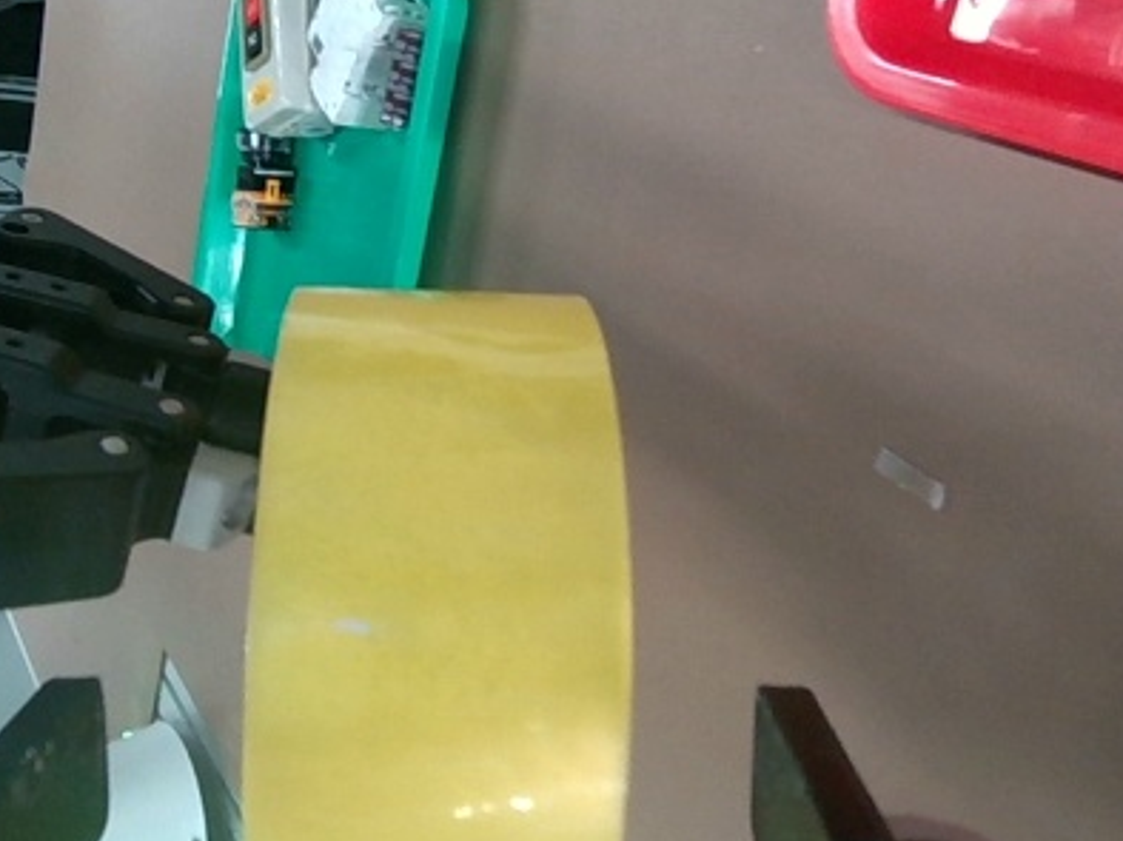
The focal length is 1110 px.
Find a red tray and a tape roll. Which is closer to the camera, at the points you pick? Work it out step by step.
Red tray: at (993, 18), depth: about 35.3 cm
Tape roll: at (440, 611), depth: about 14.5 cm
Depths: 14.5 < 35.3
Closer to the camera: tape roll
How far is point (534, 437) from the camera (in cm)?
15.7
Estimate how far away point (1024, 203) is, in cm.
34.7
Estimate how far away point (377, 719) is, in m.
0.144
